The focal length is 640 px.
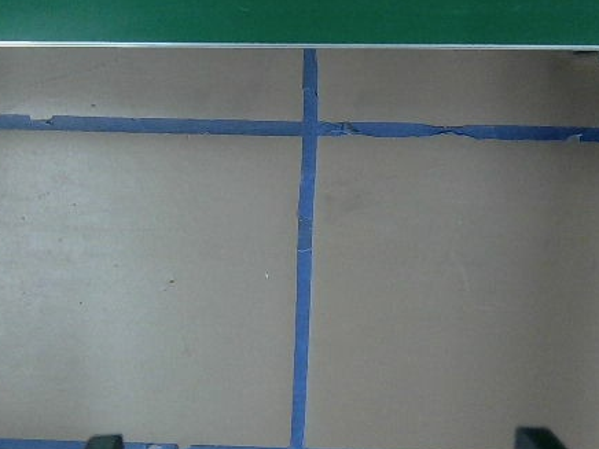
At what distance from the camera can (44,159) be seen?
43.3 cm

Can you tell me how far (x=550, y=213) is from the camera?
0.451m

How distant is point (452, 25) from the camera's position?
1.162ft

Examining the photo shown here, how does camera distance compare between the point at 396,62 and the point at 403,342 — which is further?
the point at 403,342

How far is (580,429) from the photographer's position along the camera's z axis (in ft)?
1.581

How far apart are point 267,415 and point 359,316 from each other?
10.1 centimetres

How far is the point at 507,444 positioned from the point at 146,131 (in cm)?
34.7

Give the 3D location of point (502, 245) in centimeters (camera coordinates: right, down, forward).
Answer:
(14.1, 1.4, 45.4)

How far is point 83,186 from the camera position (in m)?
0.438

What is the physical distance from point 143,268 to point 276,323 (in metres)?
0.103

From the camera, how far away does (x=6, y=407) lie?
1.533 ft

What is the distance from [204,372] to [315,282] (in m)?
0.106

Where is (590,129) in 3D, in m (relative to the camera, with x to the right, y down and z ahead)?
(0.196, -0.064, 0.440)

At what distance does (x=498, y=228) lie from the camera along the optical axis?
452 mm

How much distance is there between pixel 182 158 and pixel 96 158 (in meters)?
0.059

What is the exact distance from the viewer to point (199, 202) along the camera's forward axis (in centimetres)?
44.2

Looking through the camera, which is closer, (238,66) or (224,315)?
(238,66)

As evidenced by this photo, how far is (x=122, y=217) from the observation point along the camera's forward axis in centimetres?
44.3

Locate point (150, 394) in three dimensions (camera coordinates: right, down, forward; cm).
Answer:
(-11.0, 12.6, 46.8)

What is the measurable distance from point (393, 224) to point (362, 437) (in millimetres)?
162

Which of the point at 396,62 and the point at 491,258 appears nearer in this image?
the point at 396,62
